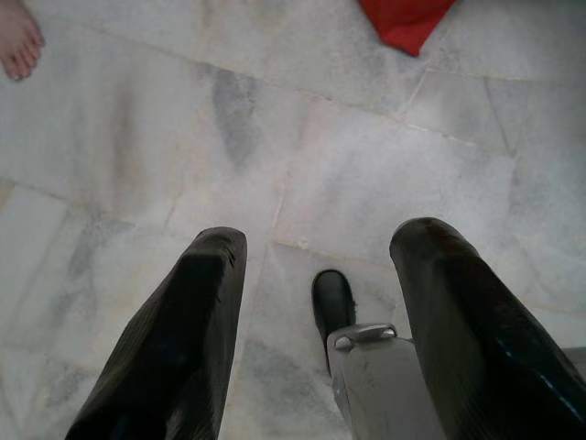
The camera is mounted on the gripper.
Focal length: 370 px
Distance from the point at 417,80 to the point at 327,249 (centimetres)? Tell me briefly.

34.7cm or so.

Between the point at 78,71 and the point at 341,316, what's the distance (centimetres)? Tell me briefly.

Around 66.7cm, point to point.

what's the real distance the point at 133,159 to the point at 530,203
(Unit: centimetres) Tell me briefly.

My estimate is 71.9cm.

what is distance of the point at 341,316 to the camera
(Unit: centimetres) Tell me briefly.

The camera is 60.0cm from the point at 341,316.

